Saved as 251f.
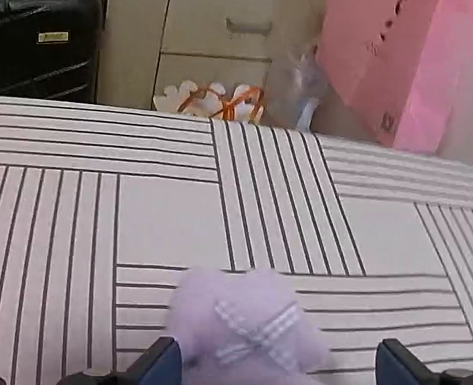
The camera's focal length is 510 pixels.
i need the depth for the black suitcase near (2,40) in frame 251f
684 mm

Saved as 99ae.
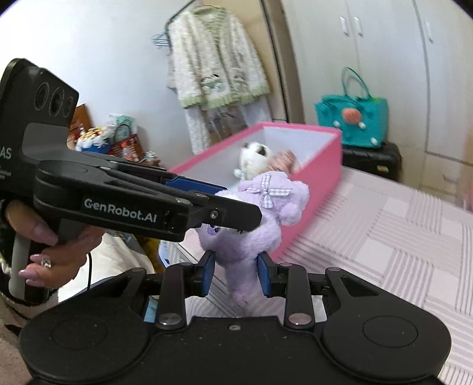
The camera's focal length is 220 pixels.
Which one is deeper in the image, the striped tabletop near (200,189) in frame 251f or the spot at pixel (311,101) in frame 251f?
the spot at pixel (311,101) in frame 251f

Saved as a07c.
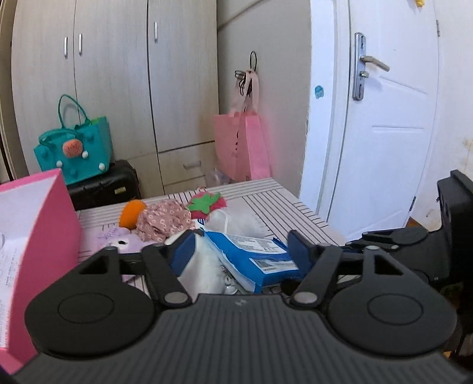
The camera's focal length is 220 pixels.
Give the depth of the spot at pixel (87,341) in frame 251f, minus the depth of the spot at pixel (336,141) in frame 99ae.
-176 mm

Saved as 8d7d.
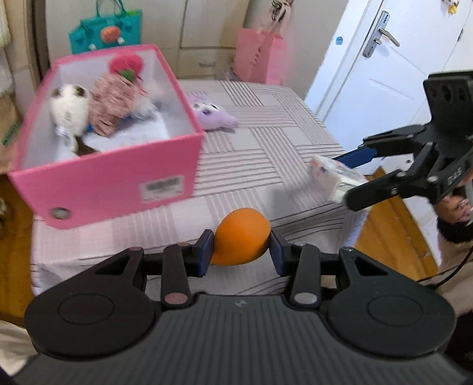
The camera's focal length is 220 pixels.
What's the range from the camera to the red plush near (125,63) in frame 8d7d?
270 mm

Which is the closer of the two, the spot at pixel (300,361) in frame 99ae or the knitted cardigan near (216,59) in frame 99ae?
the spot at pixel (300,361) in frame 99ae

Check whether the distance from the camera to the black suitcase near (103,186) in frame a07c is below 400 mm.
no

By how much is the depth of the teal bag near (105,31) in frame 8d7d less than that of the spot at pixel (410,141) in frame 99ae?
209 mm

